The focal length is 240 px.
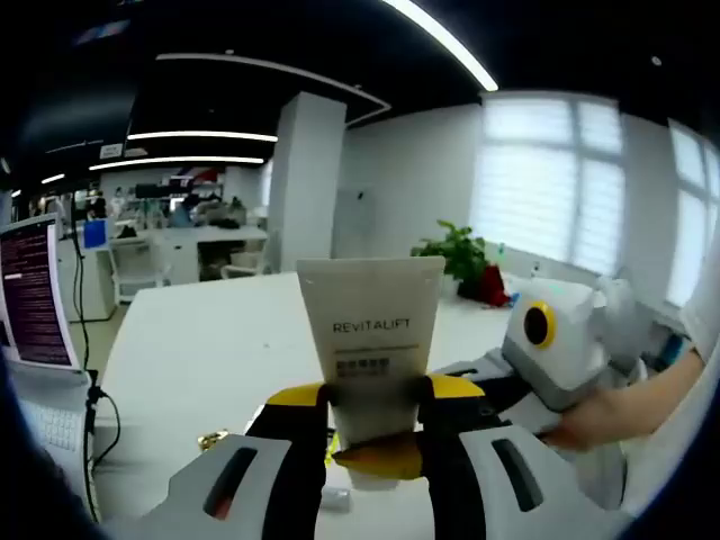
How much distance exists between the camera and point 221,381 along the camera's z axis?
41.4 centimetres

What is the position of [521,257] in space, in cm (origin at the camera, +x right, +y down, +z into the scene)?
(157.7, -12.1, 204.7)

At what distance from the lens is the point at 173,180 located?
3.520 meters

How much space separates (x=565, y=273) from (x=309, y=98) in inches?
139.15

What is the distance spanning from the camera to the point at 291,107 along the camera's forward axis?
2.531m

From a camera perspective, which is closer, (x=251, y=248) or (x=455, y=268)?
(x=455, y=268)

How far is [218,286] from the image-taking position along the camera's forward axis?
0.917 meters

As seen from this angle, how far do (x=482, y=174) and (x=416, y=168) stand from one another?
3.003 feet

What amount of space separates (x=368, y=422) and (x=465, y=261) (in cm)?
99.9

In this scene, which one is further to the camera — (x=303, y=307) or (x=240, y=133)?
(x=240, y=133)

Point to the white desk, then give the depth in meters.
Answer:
(214, 349), 0.515 meters

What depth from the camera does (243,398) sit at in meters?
0.387

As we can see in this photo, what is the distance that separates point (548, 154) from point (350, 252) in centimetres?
321.3

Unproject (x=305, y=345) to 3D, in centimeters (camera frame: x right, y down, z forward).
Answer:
(-16.4, 21.0, 61.8)

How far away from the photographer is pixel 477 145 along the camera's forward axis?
87.78 inches

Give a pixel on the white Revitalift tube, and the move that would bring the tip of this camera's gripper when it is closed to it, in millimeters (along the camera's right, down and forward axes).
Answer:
[370, 338], offset (5, -23, -32)

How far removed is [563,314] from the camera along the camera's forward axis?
93mm

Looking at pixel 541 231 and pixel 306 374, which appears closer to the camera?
pixel 306 374

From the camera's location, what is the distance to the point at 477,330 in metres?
0.793
